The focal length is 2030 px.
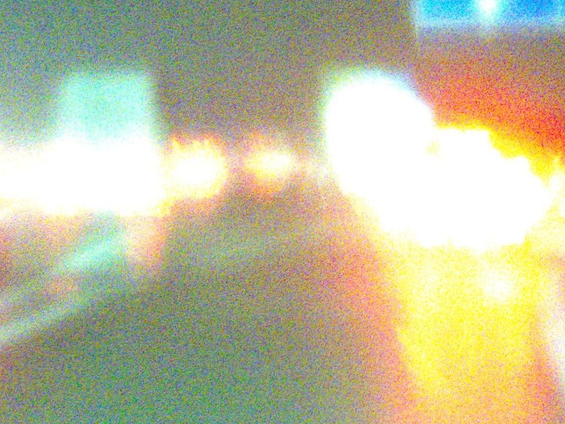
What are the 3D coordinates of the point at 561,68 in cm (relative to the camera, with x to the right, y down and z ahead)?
(757, -386, 5479)

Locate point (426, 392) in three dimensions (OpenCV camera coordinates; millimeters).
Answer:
(968, 1208, 13609)

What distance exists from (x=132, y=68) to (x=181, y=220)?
4.28 m

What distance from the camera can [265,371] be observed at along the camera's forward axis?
14690mm

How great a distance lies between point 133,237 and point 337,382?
41.0m

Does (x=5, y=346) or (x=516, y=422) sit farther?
(x=5, y=346)

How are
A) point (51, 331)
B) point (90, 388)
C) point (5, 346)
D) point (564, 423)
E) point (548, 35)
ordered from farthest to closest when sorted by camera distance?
point (548, 35) → point (51, 331) → point (5, 346) → point (90, 388) → point (564, 423)

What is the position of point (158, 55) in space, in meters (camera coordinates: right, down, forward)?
(-3.36, -4.20, 54.82)

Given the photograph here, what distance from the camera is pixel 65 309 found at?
20.6 metres

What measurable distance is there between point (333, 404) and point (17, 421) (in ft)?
6.93

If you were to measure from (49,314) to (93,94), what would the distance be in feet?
118

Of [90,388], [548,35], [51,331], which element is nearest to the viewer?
[90,388]

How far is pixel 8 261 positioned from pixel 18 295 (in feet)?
1.30

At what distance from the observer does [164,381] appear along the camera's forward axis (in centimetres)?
1426

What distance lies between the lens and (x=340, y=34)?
55237mm

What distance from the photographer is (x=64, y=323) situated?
1937cm

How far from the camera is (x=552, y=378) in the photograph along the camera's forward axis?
47.0 feet

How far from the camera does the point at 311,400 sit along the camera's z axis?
12922 millimetres

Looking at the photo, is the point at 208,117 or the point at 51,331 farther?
the point at 208,117

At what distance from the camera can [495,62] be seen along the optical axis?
54932mm

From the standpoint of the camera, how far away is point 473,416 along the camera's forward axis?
1245 cm

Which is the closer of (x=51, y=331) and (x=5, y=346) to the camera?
(x=5, y=346)

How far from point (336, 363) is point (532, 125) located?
4050cm
